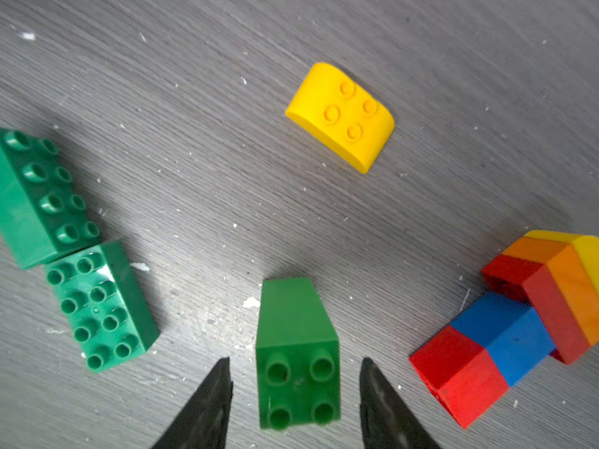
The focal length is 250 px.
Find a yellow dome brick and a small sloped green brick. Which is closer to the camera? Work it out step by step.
Yellow dome brick: pixel (339, 116), depth ≈ 14.0 cm
Small sloped green brick: pixel (298, 350), depth ≈ 8.8 cm
Compare the depths: 8.8 < 14.0
Closer to the camera: small sloped green brick
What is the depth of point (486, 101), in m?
0.167
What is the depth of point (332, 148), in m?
0.154
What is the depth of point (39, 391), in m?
0.158
